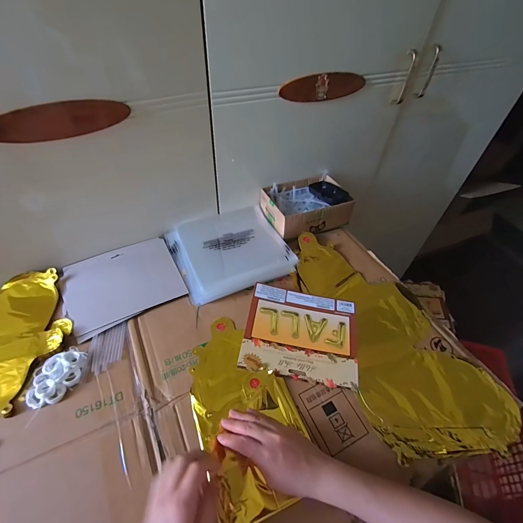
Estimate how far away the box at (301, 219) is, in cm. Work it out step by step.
Edges: (266, 218), (353, 199)
Real span ~ 21.0 cm
Span in pixels = sqrt((353 - 266)**2 + (218 - 199)**2) = 89 px
Focal length ~ 290 px
Depth = focal length * real span / span in pixels = 290 * 21.0 / 89 = 68.4 cm
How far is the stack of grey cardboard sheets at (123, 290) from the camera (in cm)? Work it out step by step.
Edges: (62, 311), (173, 259)
Real span ~ 23.7 cm
Span in pixels = sqrt((173 - 62)**2 + (311 - 259)**2) = 123 px
Depth = focal length * real span / span in pixels = 290 * 23.7 / 123 = 55.9 cm
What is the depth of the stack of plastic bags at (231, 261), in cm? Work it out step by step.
Edges: (178, 270), (279, 234)
Real span ~ 22.8 cm
Span in pixels = sqrt((279 - 178)**2 + (270 - 234)**2) = 107 px
Depth = focal length * real span / span in pixels = 290 * 22.8 / 107 = 61.8 cm
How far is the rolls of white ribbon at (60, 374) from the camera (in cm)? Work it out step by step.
Edges: (27, 406), (83, 351)
Real span ~ 11.6 cm
Span in pixels = sqrt((83 - 27)**2 + (406 - 351)**2) = 78 px
Depth = focal length * real span / span in pixels = 290 * 11.6 / 78 = 43.1 cm
